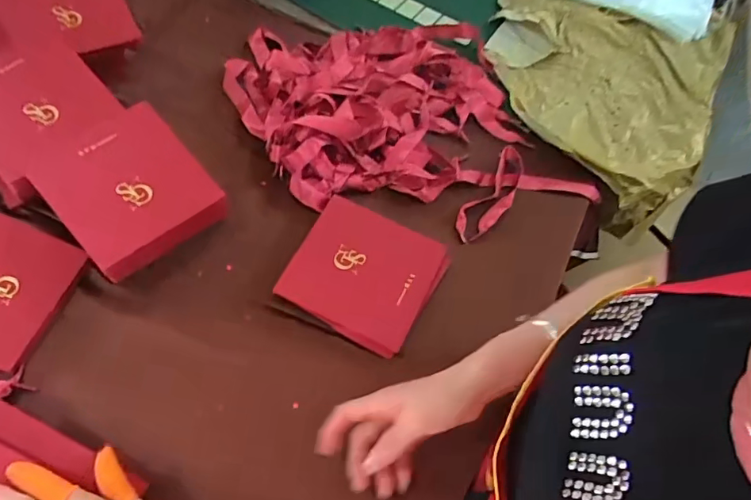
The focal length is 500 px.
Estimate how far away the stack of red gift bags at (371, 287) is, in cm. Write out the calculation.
Opposite edges: (302, 241), (422, 310)
Physical size ≈ 14.4 cm
Size in pixels = √((422 − 302)² + (310 − 241)²) = 138 px
Depth = focal length × physical size ÷ size in pixels = 500 × 14.4 ÷ 138 = 52.2 cm
